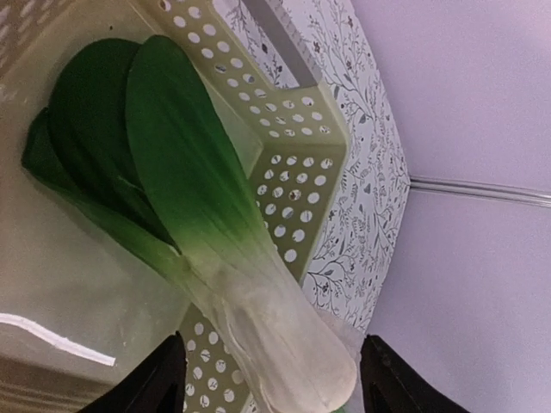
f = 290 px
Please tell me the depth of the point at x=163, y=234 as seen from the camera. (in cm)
11.5 centimetres
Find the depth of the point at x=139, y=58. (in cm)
12.4 centimetres
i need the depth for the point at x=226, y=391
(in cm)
16.6 centimetres
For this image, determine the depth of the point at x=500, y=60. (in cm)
34.3 centimetres
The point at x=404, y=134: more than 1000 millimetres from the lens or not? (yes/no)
No
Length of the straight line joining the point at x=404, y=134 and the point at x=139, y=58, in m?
0.635 metres
